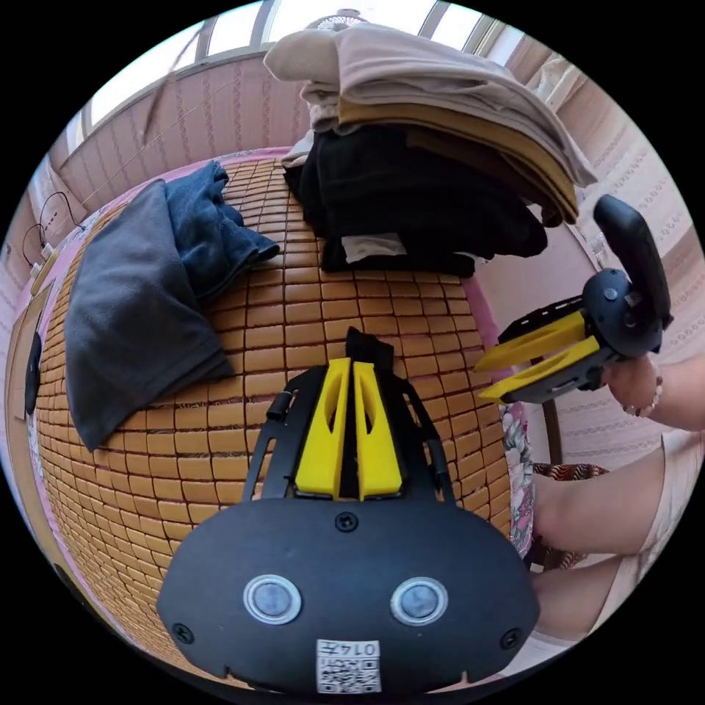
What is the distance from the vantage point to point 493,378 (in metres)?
0.26

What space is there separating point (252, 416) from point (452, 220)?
0.27m

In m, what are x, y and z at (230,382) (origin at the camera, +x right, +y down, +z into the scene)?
(-0.132, 0.024, 0.193)

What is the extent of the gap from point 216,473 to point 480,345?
1.213 feet

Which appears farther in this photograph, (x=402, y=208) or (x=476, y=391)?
(x=476, y=391)

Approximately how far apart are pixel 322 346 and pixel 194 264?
0.16 metres

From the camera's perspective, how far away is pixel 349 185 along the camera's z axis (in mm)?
143

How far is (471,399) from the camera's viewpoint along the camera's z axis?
24.1 cm

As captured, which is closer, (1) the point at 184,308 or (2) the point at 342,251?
(1) the point at 184,308

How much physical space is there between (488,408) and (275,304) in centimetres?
30.7

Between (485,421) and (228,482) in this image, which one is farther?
(485,421)

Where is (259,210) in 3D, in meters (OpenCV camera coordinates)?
(-0.163, -0.252, 0.272)

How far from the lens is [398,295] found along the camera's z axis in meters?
0.26

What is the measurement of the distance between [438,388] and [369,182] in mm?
229

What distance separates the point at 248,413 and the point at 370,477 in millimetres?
171

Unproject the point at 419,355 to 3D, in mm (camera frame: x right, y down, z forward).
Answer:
(78, -6, 244)

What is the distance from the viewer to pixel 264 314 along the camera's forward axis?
0.727ft

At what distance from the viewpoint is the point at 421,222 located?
0.16m

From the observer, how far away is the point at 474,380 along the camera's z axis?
25.0 centimetres

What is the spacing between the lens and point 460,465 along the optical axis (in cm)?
21.4

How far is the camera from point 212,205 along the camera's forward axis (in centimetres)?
15.5
